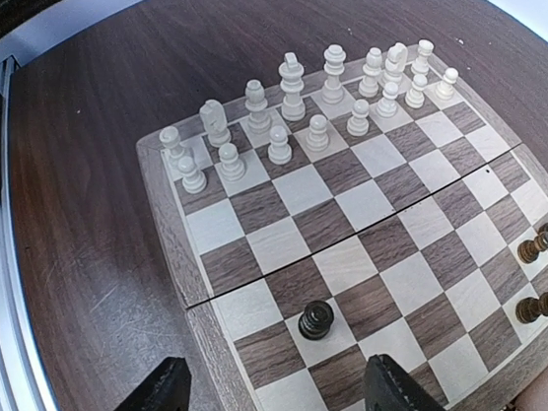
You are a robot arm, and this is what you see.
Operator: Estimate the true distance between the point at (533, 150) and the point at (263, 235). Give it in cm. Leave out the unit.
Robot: 26.9
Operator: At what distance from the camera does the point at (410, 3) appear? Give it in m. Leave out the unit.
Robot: 0.375
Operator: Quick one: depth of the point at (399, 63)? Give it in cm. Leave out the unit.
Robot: 23.9
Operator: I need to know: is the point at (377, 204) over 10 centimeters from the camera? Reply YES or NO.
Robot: YES
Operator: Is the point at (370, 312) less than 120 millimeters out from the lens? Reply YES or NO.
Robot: NO
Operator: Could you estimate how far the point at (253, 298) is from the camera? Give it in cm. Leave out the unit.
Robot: 18.5
